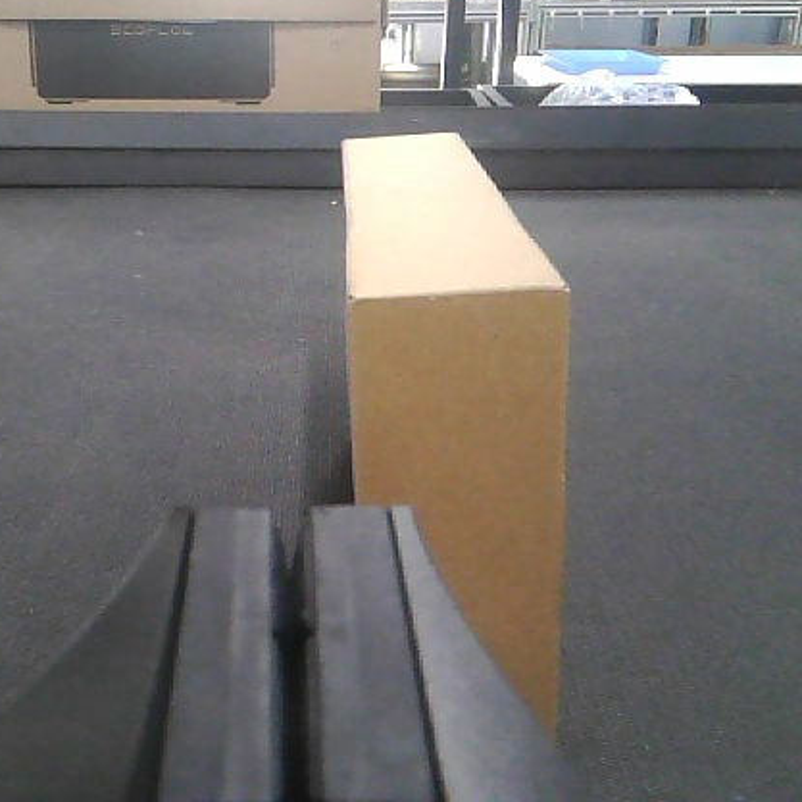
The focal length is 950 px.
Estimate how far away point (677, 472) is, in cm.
44.6
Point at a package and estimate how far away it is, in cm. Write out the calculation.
Location: (458, 302)
Edge pixels: (353, 435), (564, 430)
Apparent size = √((564 − 353)² + (435 − 430)²) = 211 px
True size ≈ 5.3 cm
Depth = focal length × true size / apparent size = 950 × 5.3 / 211 = 23.9 cm
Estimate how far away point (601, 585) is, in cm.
36.7
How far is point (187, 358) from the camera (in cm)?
57.5
